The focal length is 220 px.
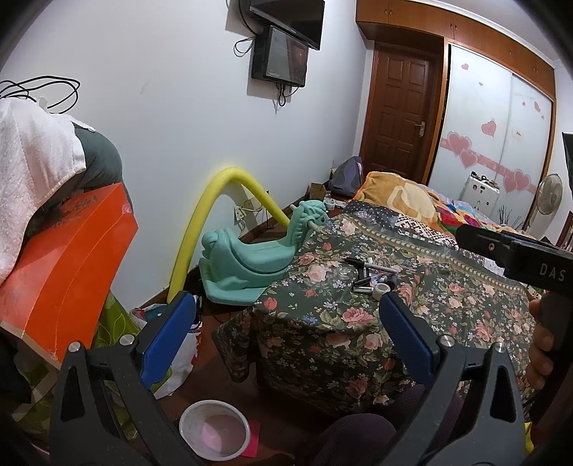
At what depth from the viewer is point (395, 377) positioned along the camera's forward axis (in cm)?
32.4

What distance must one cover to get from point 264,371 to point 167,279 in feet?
2.123

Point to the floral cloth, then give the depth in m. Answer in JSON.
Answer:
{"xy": [333, 323], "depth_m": 0.374}

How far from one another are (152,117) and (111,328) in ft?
2.135

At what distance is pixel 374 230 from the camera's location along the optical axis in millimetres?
700

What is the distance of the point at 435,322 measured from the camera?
1.286 ft

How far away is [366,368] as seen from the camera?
1.089 feet

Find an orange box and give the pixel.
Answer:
[61,272]

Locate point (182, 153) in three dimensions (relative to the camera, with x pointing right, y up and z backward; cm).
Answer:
(-39.8, 29.7, -73.9)

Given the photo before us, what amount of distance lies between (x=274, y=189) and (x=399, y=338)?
1401mm

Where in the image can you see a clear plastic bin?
(215, 432)

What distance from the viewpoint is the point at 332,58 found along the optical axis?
57.08 inches

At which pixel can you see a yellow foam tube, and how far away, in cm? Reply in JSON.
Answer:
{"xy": [197, 228], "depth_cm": 89.4}

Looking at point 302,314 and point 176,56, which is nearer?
point 302,314

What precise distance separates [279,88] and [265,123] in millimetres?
237

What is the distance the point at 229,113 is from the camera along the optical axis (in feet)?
2.809

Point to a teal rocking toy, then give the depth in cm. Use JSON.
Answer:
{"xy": [247, 258], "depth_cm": 89.3}

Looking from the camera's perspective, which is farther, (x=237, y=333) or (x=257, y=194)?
(x=257, y=194)

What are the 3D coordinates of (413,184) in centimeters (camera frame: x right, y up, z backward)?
(57.2, 20.9, -86.0)

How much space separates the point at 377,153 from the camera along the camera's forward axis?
8.895 feet

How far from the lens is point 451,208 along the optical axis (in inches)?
40.73

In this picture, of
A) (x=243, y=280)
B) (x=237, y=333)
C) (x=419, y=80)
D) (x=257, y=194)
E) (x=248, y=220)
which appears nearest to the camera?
(x=237, y=333)
